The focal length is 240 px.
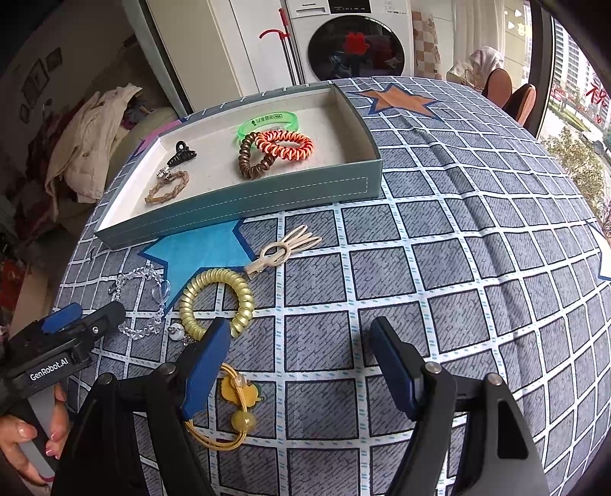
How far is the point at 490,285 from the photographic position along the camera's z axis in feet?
0.385

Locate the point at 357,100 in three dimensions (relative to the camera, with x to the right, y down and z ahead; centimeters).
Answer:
(8.8, -24.2, 28.6)

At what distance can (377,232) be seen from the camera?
15.7 centimetres

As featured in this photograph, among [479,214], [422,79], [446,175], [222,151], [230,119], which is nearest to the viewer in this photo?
[479,214]

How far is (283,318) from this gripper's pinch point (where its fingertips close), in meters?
0.014

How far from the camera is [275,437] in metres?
0.100

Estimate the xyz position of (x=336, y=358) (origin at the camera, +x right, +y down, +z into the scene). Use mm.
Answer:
(20, 54, 119)

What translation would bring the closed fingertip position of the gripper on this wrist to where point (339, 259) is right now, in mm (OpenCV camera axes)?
(25, -37, 23)

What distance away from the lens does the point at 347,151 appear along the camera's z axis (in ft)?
0.692

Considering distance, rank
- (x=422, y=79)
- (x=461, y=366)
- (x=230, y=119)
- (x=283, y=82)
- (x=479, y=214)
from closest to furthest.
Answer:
1. (x=461, y=366)
2. (x=479, y=214)
3. (x=230, y=119)
4. (x=422, y=79)
5. (x=283, y=82)

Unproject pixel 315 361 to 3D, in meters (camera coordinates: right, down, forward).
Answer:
(0.009, 0.055, 0.121)

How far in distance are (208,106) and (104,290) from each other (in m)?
1.053

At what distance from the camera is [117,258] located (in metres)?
0.205

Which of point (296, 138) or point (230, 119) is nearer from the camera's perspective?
point (296, 138)

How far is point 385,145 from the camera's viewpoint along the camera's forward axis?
0.212m

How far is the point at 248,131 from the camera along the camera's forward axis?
26.9 cm

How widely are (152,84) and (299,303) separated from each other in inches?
54.09

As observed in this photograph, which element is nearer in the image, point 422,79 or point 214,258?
point 214,258

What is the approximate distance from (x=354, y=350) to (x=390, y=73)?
1.357 m

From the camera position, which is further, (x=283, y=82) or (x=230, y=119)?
(x=283, y=82)

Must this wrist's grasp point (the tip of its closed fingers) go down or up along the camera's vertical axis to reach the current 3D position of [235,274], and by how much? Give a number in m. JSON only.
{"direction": "up", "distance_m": 0.027}

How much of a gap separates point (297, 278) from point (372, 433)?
0.342 feet

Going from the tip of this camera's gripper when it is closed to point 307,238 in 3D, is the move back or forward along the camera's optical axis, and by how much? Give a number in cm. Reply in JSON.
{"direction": "forward", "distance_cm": 3.6}

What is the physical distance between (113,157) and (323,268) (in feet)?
3.658

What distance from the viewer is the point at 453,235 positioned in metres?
0.143

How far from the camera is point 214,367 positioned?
89 mm

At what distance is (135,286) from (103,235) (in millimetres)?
82
